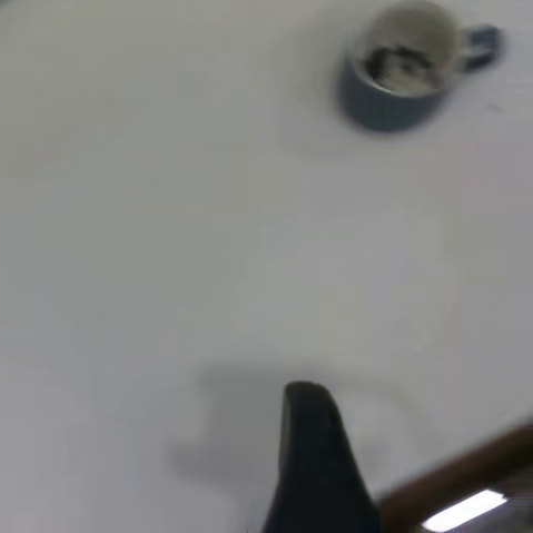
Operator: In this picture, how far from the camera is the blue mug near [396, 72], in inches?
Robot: 21.9
